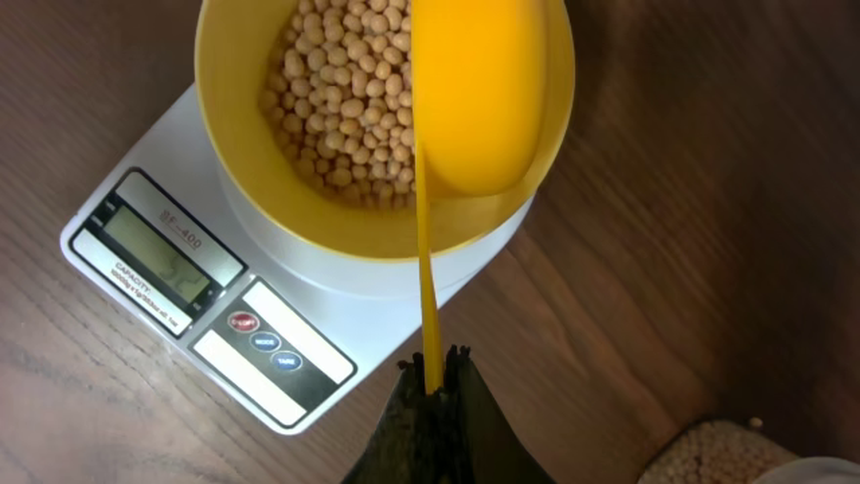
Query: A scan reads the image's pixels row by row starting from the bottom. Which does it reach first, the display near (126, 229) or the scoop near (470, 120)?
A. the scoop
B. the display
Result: B.
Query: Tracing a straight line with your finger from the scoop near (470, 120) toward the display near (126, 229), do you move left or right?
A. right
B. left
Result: B.
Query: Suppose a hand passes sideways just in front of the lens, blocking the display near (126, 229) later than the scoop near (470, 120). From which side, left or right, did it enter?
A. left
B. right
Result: B.
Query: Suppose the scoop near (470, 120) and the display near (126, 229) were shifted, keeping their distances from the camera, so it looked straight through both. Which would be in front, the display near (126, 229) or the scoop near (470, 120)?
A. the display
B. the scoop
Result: B.
